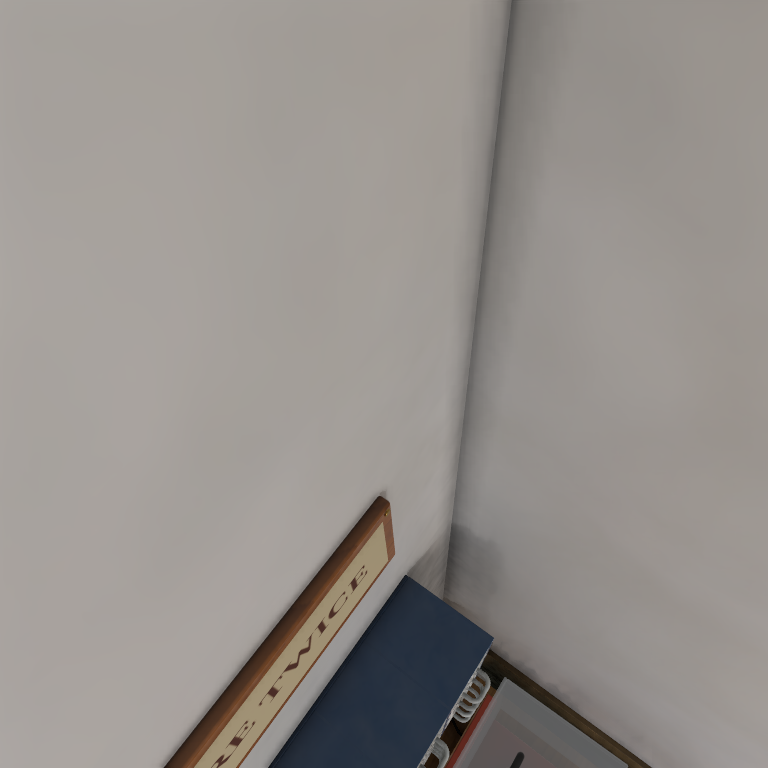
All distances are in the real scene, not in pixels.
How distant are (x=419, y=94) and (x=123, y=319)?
0.18 metres

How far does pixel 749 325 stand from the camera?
1.190ft

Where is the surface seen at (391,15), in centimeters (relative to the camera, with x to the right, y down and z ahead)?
(0.3, -14.9, 24.2)

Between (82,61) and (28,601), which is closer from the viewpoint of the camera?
(82,61)

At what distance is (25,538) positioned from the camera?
0.707 ft

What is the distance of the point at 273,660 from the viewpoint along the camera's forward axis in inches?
18.70

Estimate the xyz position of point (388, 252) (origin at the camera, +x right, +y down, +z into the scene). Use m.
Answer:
(0.003, -0.074, 0.336)

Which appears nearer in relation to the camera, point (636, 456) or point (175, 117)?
point (175, 117)

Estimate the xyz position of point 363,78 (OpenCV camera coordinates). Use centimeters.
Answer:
(-0.8, -12.6, 24.7)

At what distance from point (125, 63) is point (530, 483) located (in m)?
0.60

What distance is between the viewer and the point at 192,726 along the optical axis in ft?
1.44

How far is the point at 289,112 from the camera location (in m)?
0.22

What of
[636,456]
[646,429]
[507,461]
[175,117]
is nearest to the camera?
[175,117]

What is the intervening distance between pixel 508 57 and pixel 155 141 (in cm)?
23.7

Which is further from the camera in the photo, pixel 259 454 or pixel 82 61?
pixel 259 454

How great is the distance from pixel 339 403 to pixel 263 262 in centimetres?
14.5

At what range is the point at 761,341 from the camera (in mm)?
365

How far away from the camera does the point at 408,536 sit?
72.2 cm

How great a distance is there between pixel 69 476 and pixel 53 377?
0.149 feet

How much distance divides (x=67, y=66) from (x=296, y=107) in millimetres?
90

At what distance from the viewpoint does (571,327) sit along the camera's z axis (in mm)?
459

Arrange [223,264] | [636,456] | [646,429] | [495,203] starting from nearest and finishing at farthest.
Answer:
[223,264], [495,203], [646,429], [636,456]

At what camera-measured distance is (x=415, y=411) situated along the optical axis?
51.3 centimetres
